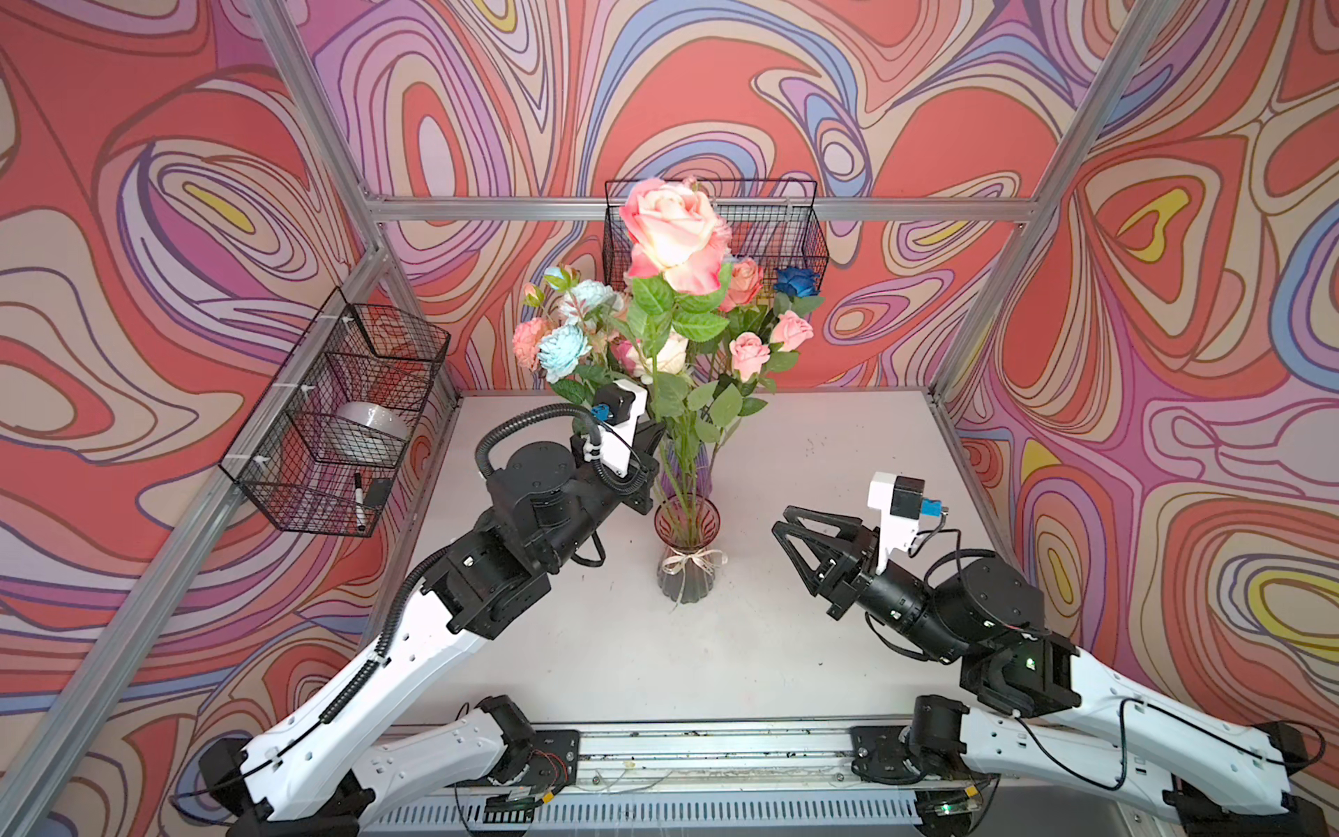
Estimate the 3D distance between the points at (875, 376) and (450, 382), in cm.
103.8
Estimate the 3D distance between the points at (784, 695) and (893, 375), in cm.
82.4
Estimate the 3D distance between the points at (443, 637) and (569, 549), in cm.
12.5
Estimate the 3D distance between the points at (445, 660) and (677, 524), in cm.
42.8
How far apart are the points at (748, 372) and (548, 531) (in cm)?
36.0
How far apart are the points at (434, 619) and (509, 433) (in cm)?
18.5
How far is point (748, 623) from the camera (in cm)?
88.2
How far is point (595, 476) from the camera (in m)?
0.51
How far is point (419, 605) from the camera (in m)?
0.43
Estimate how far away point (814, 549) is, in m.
0.56
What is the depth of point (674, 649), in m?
0.85
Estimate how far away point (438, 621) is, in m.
0.42
